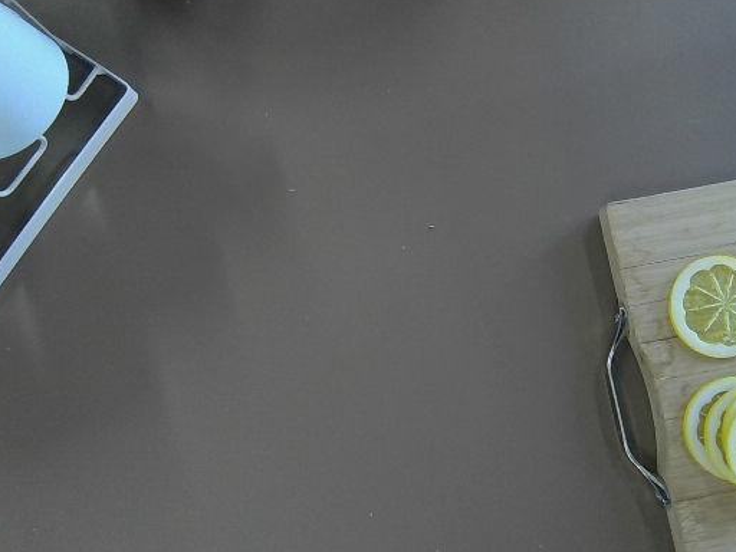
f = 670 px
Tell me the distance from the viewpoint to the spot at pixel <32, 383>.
It's 421 mm away.

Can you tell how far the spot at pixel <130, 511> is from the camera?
Estimated at 406 mm.

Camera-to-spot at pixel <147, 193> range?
Somewhere near 433 mm.

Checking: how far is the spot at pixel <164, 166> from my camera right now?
That's 435 mm.

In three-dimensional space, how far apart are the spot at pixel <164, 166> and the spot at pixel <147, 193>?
The distance is about 21 mm.

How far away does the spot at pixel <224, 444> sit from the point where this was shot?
Approximately 408 mm.

